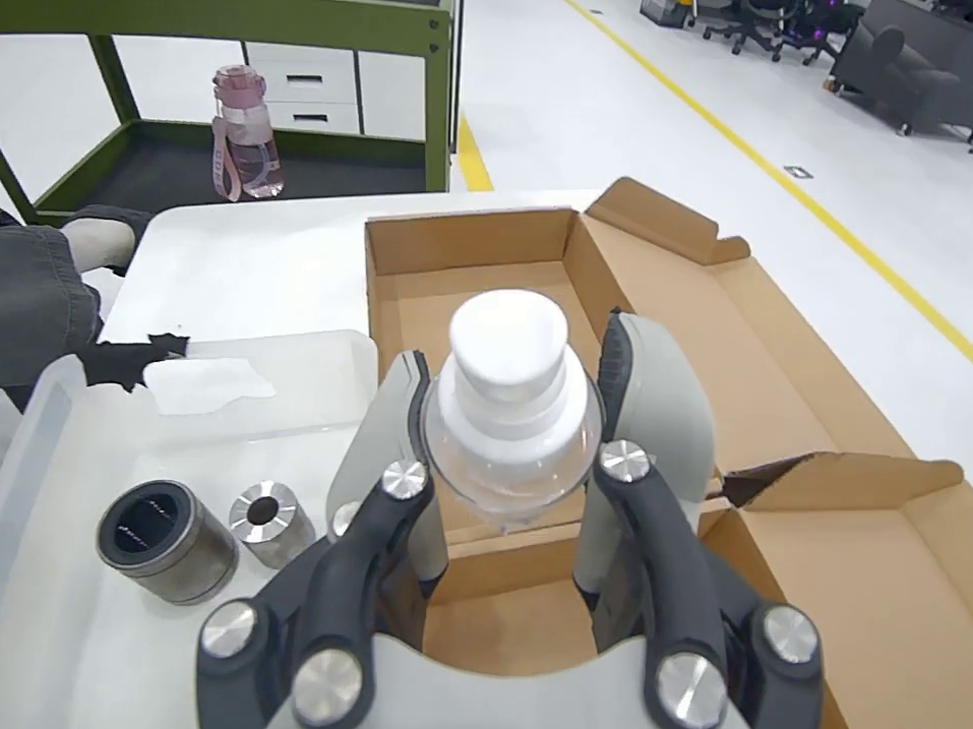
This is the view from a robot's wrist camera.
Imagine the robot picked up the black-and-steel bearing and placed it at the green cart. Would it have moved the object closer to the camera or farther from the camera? farther
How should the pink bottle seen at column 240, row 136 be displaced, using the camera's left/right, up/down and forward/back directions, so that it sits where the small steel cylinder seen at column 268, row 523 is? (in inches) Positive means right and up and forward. 14.0, -18.8, -21.6
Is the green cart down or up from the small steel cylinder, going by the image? up
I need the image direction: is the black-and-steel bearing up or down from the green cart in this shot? down
